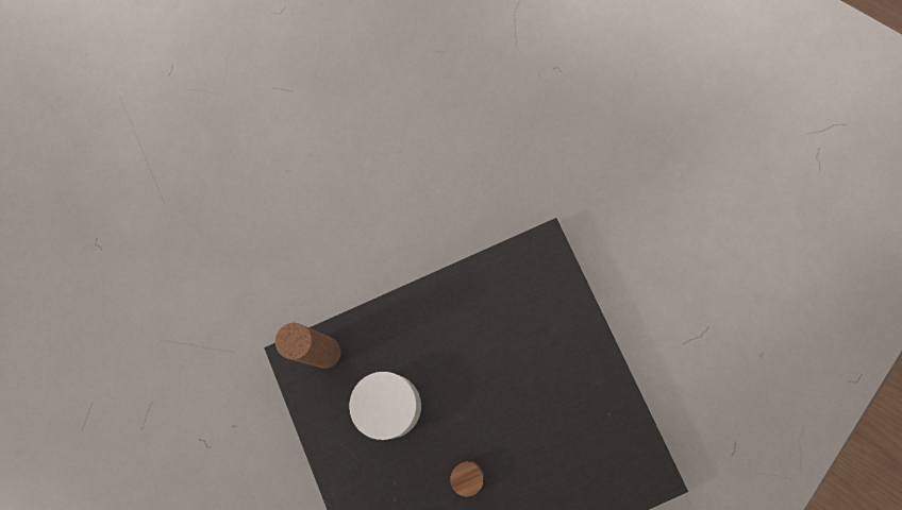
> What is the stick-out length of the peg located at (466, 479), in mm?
14 mm
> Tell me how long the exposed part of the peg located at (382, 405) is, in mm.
24 mm
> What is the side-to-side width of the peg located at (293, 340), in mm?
16 mm
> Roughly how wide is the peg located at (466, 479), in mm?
16 mm
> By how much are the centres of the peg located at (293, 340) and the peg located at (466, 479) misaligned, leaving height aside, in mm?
97 mm
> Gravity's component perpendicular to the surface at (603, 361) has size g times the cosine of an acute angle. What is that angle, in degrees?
0 degrees
